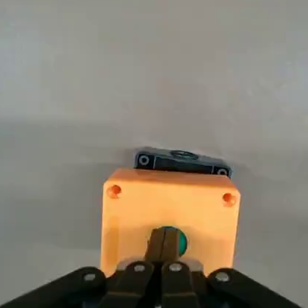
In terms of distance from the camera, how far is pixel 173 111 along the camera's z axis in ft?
0.760

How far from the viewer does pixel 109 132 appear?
23.8 centimetres

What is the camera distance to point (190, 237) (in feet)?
0.546

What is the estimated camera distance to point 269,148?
0.230 m

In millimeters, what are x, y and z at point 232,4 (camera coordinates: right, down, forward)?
(61, -117, 216)

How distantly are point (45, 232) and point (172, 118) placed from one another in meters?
0.146

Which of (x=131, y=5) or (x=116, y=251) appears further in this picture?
(x=131, y=5)

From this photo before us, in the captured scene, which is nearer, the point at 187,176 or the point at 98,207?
the point at 187,176

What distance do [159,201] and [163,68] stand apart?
114 millimetres

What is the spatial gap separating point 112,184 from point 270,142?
138 millimetres

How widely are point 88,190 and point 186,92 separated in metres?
0.115

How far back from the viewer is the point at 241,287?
9.4 centimetres

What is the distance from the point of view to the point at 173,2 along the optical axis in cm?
22.0

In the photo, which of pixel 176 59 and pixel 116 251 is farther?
pixel 176 59

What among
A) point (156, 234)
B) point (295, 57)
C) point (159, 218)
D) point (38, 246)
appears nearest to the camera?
point (156, 234)

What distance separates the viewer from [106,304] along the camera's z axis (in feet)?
0.272

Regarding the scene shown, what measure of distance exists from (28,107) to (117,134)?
7.5cm

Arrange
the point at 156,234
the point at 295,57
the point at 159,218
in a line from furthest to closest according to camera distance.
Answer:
1. the point at 295,57
2. the point at 159,218
3. the point at 156,234

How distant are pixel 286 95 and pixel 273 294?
0.177 m

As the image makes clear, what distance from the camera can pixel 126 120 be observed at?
0.772 feet

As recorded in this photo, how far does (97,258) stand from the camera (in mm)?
254

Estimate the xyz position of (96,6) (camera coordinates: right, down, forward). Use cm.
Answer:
(-4.4, -11.4, 22.5)

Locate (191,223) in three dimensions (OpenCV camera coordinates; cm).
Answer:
(2.2, 4.0, 16.5)
